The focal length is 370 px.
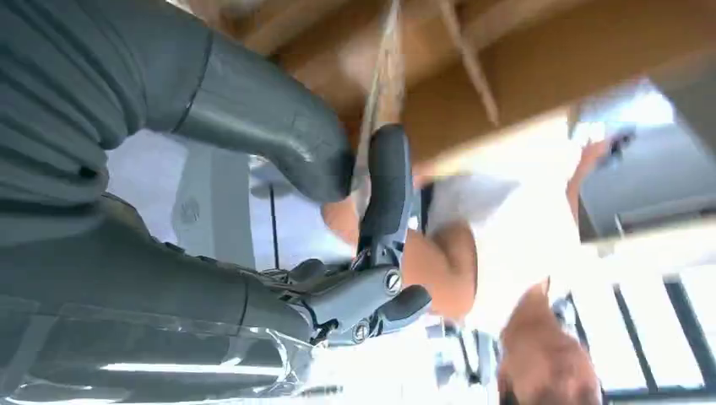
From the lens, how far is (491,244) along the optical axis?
0.746 m

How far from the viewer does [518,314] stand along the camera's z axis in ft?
2.553

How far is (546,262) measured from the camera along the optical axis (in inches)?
30.89

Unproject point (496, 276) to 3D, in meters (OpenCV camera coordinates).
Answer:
(0.283, 0.147, 0.750)

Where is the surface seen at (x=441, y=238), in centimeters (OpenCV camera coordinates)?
(17.2, 7.0, 76.4)

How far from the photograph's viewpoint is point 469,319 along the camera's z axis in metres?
0.771

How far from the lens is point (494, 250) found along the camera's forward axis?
2.452 feet

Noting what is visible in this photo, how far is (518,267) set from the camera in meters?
0.762

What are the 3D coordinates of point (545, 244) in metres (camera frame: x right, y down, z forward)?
(0.399, 0.084, 0.775)

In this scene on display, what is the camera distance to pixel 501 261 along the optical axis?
751mm

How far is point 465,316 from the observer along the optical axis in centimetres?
76.1

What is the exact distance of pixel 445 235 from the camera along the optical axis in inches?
29.92
